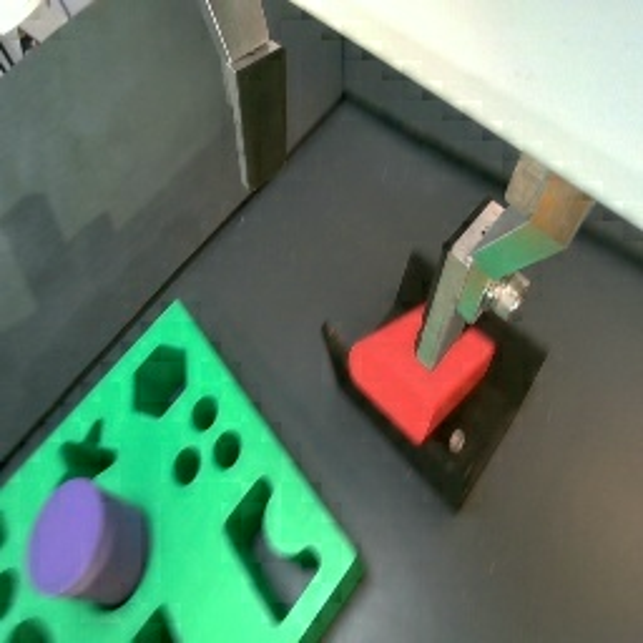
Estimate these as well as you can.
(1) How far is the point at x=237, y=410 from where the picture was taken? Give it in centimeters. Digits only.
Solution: 30
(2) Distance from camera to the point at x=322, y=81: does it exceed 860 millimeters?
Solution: no
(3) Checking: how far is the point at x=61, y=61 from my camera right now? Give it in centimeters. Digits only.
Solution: 38
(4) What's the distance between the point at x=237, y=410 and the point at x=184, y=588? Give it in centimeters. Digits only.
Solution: 9
